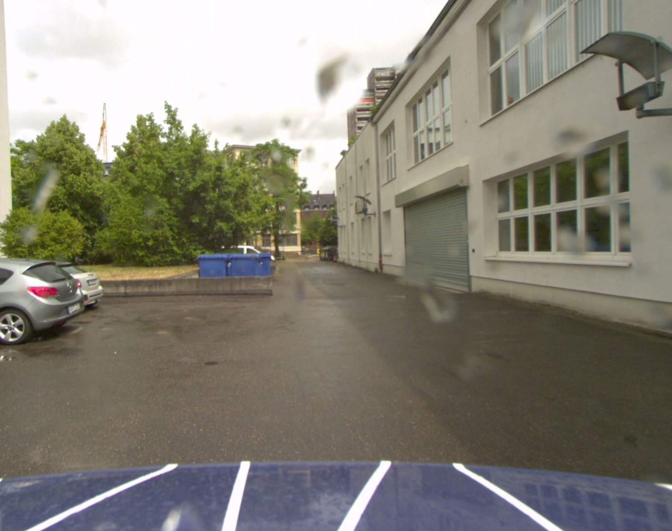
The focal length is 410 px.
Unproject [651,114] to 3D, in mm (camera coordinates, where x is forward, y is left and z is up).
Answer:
(7229, -4452, 2236)

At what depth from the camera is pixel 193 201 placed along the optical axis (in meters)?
21.7

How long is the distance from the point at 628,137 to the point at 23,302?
1018cm

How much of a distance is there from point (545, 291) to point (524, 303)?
38.4 inches

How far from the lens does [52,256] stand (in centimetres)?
1858

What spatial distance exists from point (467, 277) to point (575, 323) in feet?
16.6

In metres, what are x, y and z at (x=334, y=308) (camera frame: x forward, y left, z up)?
(10.97, 0.17, -1.10)

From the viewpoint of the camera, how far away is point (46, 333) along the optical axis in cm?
621

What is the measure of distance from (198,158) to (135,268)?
6.40 m

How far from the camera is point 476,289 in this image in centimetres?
1324

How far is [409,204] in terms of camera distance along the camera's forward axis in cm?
1778

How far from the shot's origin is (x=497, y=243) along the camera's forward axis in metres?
12.4

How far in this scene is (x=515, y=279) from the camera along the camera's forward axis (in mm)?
11085

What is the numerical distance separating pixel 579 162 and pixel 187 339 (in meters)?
8.35

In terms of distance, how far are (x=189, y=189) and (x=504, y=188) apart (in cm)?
1319

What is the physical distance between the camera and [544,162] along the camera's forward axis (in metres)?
9.76

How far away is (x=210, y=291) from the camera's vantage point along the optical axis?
464 inches

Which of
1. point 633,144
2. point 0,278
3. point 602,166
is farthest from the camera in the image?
point 602,166

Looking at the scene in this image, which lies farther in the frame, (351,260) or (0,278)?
(351,260)

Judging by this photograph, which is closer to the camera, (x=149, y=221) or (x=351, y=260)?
(x=149, y=221)

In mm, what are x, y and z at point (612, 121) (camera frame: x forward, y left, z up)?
(7974, -4371, 2402)

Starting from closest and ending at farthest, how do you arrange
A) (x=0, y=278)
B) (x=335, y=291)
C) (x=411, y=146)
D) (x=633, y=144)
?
1. (x=0, y=278)
2. (x=633, y=144)
3. (x=335, y=291)
4. (x=411, y=146)

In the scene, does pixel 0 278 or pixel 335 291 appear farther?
pixel 335 291
